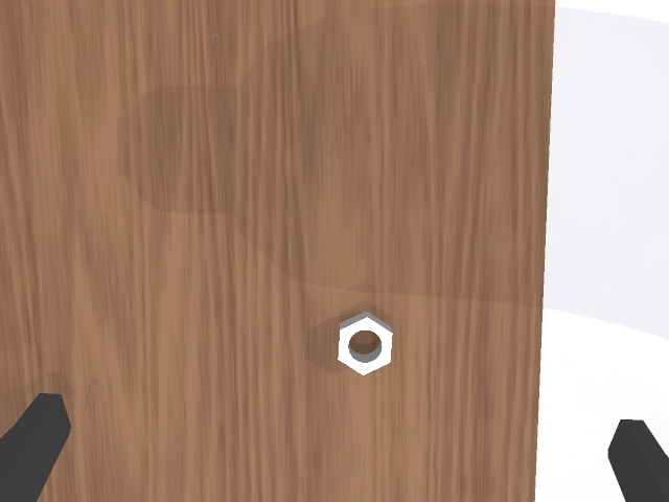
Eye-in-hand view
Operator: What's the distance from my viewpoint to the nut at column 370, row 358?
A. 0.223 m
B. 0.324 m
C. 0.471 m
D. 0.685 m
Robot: A
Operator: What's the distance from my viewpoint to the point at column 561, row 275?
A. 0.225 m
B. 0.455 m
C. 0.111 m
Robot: A
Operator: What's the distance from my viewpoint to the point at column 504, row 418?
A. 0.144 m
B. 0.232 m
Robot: B
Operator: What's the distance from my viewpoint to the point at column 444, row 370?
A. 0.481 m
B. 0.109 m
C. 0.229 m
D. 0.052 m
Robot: C
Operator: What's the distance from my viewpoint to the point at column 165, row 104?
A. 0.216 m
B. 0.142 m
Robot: A
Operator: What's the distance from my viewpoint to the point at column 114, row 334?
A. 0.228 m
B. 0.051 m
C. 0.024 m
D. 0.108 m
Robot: A
